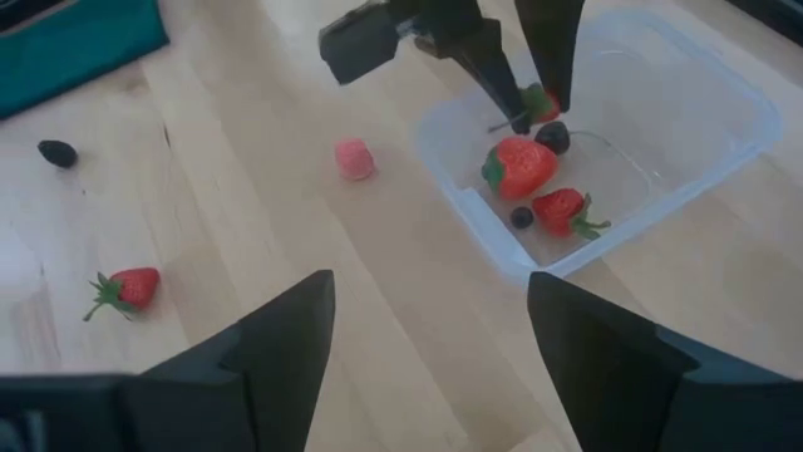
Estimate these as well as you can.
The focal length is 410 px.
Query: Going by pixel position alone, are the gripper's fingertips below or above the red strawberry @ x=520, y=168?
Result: below
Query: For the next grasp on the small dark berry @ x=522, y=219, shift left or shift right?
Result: right
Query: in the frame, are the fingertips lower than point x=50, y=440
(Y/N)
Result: N
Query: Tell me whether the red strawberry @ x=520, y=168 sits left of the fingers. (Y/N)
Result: N
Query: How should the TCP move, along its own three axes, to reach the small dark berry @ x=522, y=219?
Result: right: 7.8 cm, down: 4.4 cm, forward: 18.4 cm
